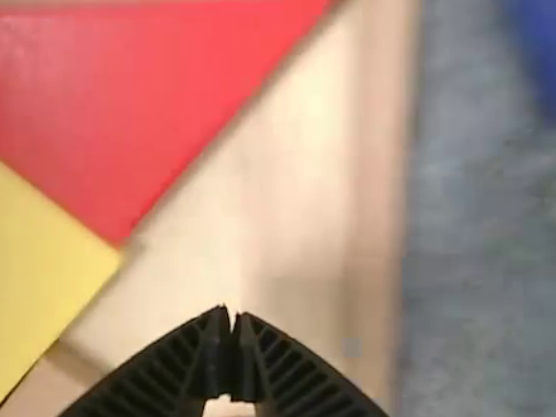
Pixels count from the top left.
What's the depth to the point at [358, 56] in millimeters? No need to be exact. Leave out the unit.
127
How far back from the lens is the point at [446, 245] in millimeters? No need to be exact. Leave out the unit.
144
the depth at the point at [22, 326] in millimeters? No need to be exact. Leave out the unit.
137
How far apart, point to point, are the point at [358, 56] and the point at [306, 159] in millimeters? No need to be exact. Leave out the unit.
25
